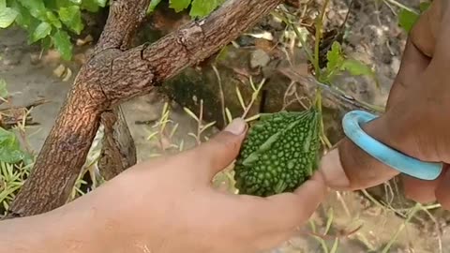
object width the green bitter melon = 41 millimetres.
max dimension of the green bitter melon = 60 millimetres.
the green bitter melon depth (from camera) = 627 millimetres.
